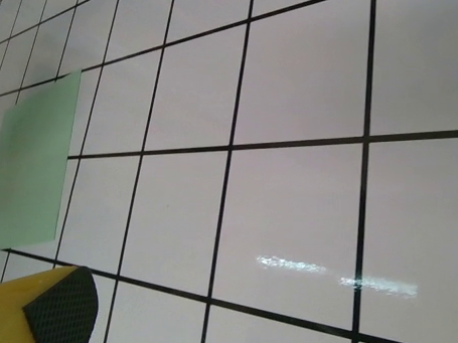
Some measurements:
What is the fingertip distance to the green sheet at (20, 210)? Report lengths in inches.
17.6
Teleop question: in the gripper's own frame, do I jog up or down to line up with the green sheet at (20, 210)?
down
